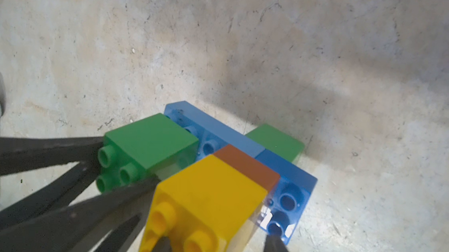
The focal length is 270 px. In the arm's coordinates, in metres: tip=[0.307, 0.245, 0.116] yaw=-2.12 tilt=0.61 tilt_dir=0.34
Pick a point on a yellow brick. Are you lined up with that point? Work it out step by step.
Yellow brick: pixel (208, 191)
Spot straight below the gripper: (224, 241)
Gap right in the image: about -0.005 m
Gap up in the image: about 0.017 m
Image right, in the arm's axes = (cos(yaw), sin(yaw)) = (cos(-2.12), sin(-2.12)) = (-0.522, -0.853)
Image up, in the arm's axes = (-sin(yaw), cos(yaw)) = (0.853, -0.522)
Move = gap right * image right + gap up * image up = -0.005 * (-0.522, -0.853) + 0.017 * (0.853, -0.522) = (0.017, -0.005) m
New position = tip + move = (0.307, 0.245) + (0.017, -0.005) = (0.324, 0.240) m
Distance to move = sqrt(0.017^2 + (-0.005)^2) = 0.018 m
Lined up (within 0.02 m)? 0.018 < 0.02, so yes
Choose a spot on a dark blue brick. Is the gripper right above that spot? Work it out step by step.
Dark blue brick: pixel (292, 178)
Spot straight below the gripper: (224, 241)
Gap right in the image: about 0.013 m
Gap up in the image: about 0.008 m
Image right, in the arm's axes = (cos(yaw), sin(yaw)) = (cos(-2.12), sin(-2.12)) = (-0.522, -0.853)
Image up, in the arm's axes = (-sin(yaw), cos(yaw)) = (0.853, -0.522)
Move = gap right * image right + gap up * image up = 0.013 * (-0.522, -0.853) + 0.008 * (0.853, -0.522) = (0.000, -0.015) m
New position = tip + move = (0.307, 0.245) + (0.000, -0.015) = (0.307, 0.230) m
Distance to move = sqrt(0.000^2 + (-0.015)^2) = 0.015 m
Lined up (within 0.02 m)? 0.015 < 0.02, so yes
